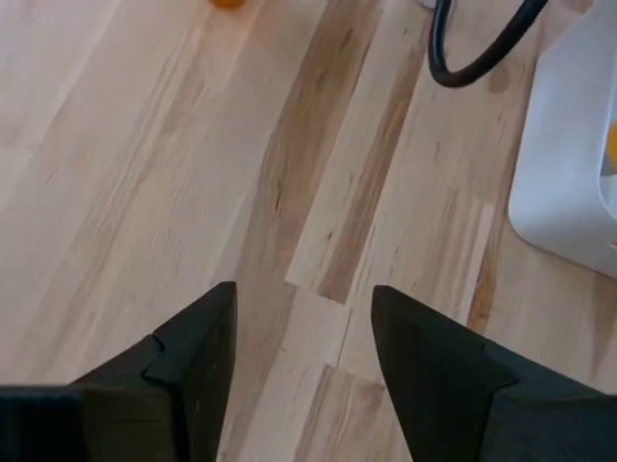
Query: How far away from the viewer does the spot at (555, 363) sit? Give it in millimeters. Reply in plain English.
Result: The depth of the spot at (555, 363) is 313 millimetres.
Query: What depth would a depth sensor at the camera report for the spot at (476, 236)? Give it in millimeters. Reply in plain English.
Result: The spot at (476, 236) appears at a camera distance of 319 millimetres.
Query: Find the depth of the spot at (259, 73). Give it in millimeters. Reply in plain English.
Result: The range from the camera to the spot at (259, 73) is 302 millimetres.
Query: How far would I have to move to get from the spot at (370, 36) to the spot at (555, 363) in a straight line? Give it in millimeters. Reply in plain English.
Result: The spot at (555, 363) lies at a distance from the spot at (370, 36) of about 281 millimetres.
Query: What's the camera depth reading for the spot at (419, 175)? Give it in millimeters. Reply in plain English.
Result: In this image, the depth of the spot at (419, 175) is roughly 318 millimetres.
Query: Is the spot at (370, 36) out past 500 millimetres from the camera? True or false?
Result: false
